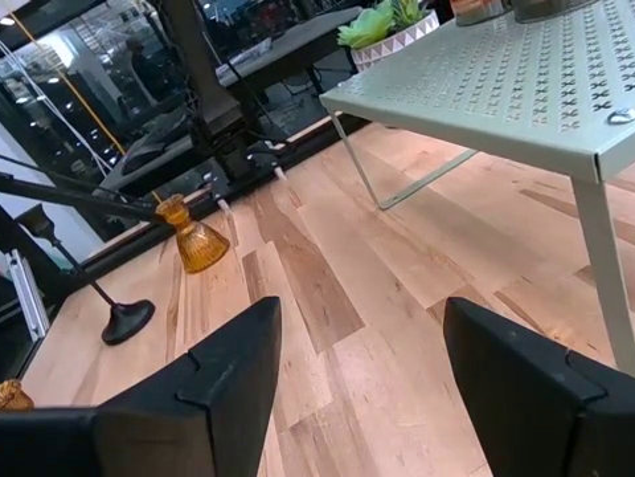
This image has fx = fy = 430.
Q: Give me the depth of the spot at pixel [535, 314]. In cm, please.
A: 27.8 cm
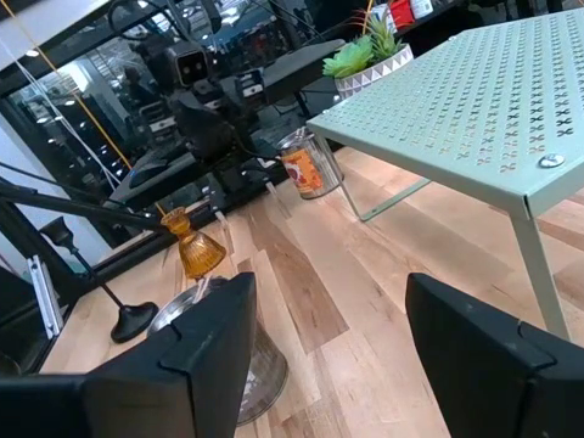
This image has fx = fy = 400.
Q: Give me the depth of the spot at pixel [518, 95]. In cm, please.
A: 24.2 cm
